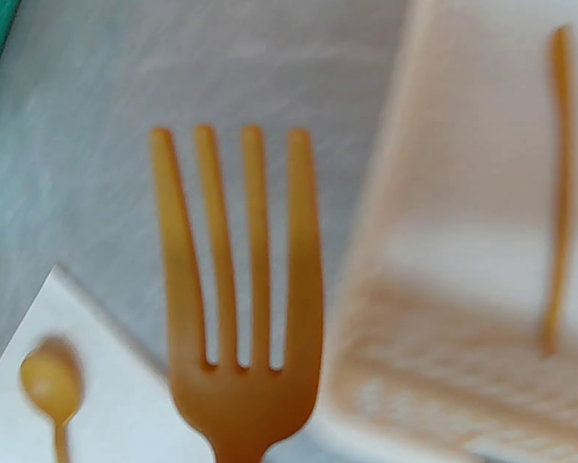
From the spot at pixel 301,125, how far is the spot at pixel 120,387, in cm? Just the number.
17.2
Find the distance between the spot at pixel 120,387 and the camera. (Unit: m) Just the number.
0.252
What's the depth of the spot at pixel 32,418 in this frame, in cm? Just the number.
25.7
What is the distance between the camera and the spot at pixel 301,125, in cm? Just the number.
25.8
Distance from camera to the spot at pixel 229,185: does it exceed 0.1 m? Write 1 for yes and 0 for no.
1
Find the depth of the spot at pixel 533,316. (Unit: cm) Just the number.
22.4
